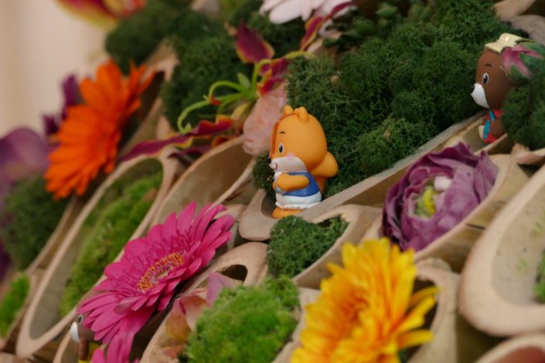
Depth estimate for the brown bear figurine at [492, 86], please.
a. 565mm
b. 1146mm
a. 565mm
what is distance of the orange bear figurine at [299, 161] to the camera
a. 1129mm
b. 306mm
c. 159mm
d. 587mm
d. 587mm
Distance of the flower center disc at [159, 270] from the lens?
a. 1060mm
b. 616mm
b. 616mm
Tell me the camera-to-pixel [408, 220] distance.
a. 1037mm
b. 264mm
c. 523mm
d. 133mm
c. 523mm
